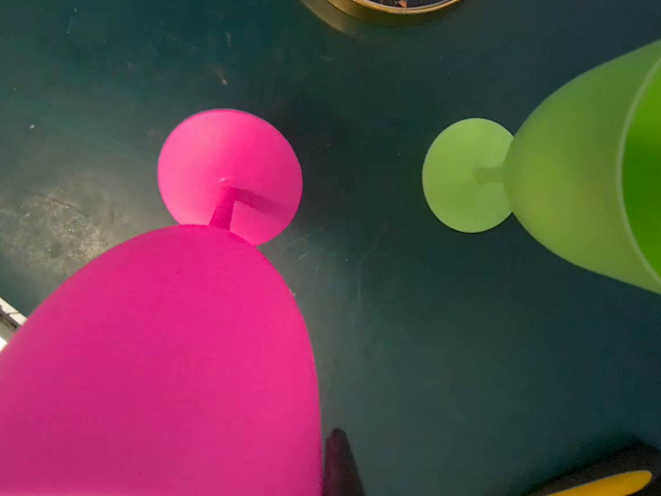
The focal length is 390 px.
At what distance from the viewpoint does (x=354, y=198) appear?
0.27 metres

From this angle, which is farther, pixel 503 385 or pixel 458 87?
pixel 503 385

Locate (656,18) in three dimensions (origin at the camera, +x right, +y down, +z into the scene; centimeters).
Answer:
(23.2, -15.3, 28.1)

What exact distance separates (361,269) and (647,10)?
26.5cm

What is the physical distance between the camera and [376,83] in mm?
261

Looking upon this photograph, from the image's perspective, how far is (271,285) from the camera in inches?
3.72

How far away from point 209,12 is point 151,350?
0.24 metres

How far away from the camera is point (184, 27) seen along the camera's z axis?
0.788ft

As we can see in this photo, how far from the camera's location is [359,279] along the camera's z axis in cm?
28.0

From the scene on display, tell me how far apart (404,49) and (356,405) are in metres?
0.24

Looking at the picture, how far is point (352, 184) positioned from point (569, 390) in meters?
0.23

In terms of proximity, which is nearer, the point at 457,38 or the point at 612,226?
the point at 612,226

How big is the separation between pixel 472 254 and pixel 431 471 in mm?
159

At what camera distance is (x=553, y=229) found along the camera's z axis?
0.15 metres

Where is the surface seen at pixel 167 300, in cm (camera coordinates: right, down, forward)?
(-3.2, 0.9, 7.5)

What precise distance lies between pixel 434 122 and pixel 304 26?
107 mm

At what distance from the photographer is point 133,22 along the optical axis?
0.773ft

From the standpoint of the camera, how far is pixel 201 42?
24.3 cm

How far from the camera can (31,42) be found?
23.0cm

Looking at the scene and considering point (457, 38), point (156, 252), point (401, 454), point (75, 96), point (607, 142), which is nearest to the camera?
point (156, 252)

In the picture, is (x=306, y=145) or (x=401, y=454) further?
(x=401, y=454)

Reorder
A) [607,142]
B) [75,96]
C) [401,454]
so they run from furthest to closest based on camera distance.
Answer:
[401,454] > [75,96] > [607,142]

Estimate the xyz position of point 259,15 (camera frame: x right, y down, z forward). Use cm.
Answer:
(-4.7, -14.2, 24.5)
